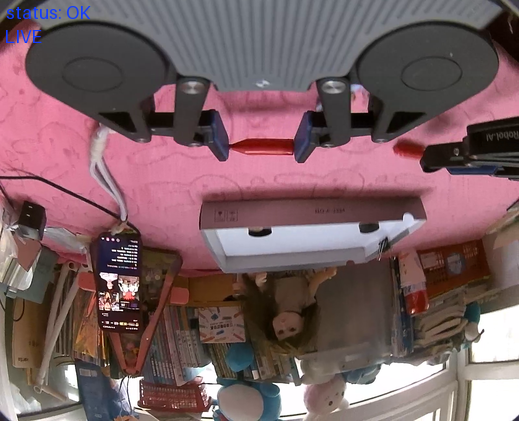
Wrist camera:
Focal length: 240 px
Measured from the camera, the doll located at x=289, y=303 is 51 centimetres away.
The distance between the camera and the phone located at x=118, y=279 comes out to 33 centimetres.
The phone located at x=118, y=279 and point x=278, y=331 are 35 centimetres apart.
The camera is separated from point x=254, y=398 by 52 centimetres.
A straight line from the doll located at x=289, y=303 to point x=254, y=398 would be 31 centimetres long.
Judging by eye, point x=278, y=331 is 49 centimetres from the camera.
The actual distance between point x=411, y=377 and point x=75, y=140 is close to 115 centimetres.
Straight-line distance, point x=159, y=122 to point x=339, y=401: 84 centimetres.
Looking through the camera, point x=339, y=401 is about 56 centimetres away.
